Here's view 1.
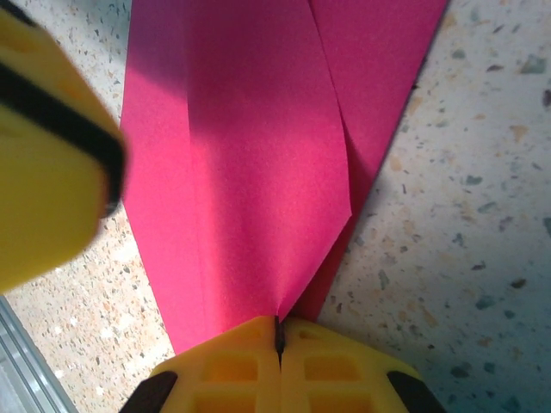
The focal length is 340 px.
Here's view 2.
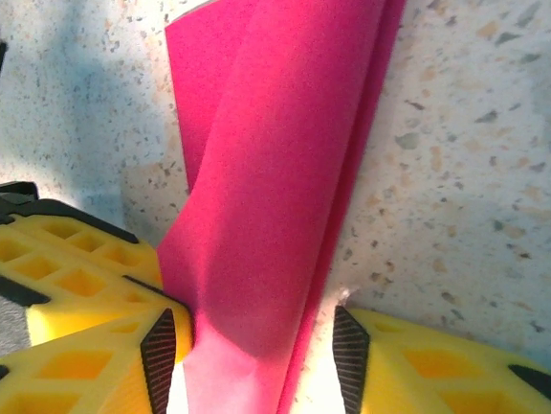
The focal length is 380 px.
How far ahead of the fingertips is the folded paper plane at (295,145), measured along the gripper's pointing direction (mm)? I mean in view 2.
About 6 millimetres, forward only.
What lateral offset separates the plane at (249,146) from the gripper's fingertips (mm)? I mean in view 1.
Close to 8 millimetres left.
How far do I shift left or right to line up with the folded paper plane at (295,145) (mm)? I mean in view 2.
It comes to 8 millimetres right.
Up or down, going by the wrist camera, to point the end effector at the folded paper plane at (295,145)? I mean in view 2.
Shift up, then it points at the folded paper plane at (295,145).
